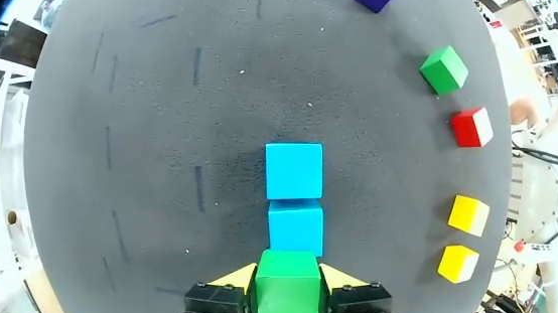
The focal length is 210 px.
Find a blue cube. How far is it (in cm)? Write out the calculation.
Location: (294, 219)
Edges: (269, 227), (322, 227)
Size in the image = 322 - 269 = 53 px
Physical size ≈ 3.0 cm
Distance from the camera = focal length × physical size / size in the image = 210 × 3.0 / 53 = 11.9 cm
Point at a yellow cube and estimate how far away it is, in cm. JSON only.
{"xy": [464, 207], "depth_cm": 14.4}
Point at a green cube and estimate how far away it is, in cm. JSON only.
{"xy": [288, 277], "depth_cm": 8.8}
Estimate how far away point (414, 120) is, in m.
0.15
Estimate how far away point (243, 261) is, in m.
0.15
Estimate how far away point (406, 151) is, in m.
0.15
